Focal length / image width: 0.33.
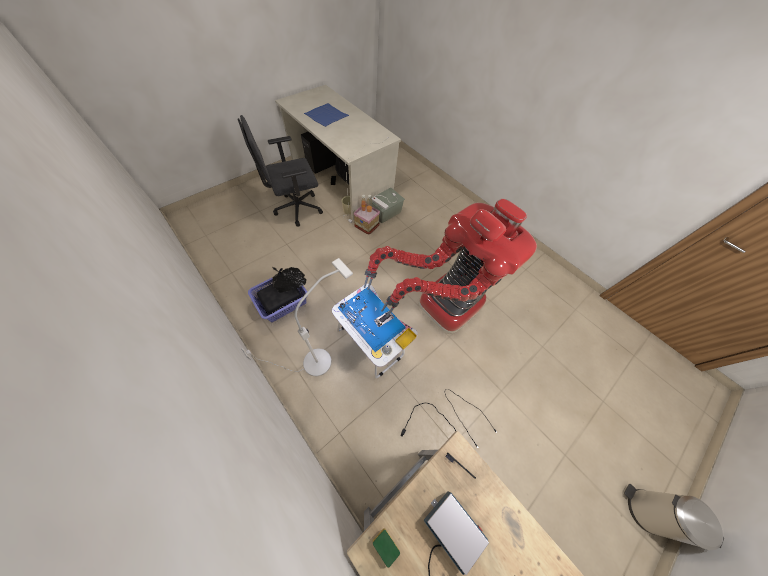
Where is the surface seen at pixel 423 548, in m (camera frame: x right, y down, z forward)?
(0.154, 1.018, 1.082)

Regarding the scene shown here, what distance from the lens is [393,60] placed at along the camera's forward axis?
3256 mm

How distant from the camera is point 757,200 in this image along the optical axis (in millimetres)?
1718

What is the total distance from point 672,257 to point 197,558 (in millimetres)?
3221

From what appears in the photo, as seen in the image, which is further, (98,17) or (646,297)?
(646,297)

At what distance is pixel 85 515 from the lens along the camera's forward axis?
304mm

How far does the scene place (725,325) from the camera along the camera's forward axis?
7.176ft

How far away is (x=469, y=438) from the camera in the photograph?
6.875 ft

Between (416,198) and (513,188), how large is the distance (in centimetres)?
108.4

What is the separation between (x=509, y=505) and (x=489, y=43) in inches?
130.34

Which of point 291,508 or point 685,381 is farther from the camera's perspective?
point 685,381

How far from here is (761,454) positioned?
184.7cm

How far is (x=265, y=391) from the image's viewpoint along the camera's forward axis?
1781 mm

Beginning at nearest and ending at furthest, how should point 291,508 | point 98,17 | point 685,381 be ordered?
point 291,508
point 98,17
point 685,381

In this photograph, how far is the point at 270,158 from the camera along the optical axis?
3.389 m

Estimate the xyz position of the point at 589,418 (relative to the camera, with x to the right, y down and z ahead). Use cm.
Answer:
(165.2, 104.9, 222.4)

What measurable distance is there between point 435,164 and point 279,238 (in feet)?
7.222

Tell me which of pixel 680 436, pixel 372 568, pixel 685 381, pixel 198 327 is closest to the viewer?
pixel 372 568

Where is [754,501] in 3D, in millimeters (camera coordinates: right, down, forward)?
(2239, 1290, 1672)

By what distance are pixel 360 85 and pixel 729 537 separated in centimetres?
502.9

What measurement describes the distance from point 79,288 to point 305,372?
182.1 cm

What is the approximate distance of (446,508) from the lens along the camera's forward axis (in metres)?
1.097

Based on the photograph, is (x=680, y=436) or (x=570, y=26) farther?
(x=680, y=436)
